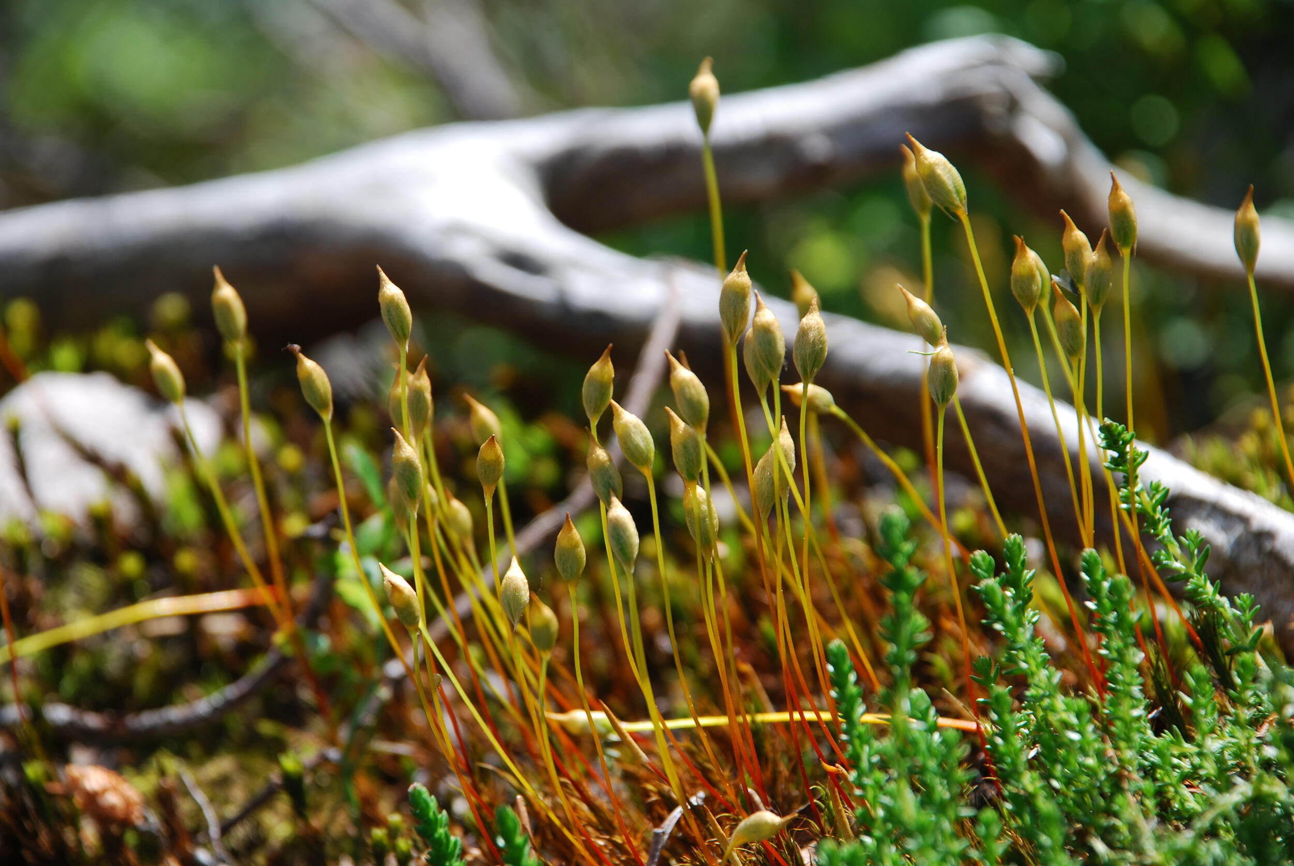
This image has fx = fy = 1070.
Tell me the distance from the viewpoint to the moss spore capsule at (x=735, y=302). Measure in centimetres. About 5.3 cm.
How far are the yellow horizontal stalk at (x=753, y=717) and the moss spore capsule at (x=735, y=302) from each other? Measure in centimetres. About 2.3 cm.
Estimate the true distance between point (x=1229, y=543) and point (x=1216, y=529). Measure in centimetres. About 0.1 cm.
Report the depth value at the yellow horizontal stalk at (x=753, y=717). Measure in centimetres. About 5.8 cm.
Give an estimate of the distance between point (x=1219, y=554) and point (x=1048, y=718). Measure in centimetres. About 2.6 cm.
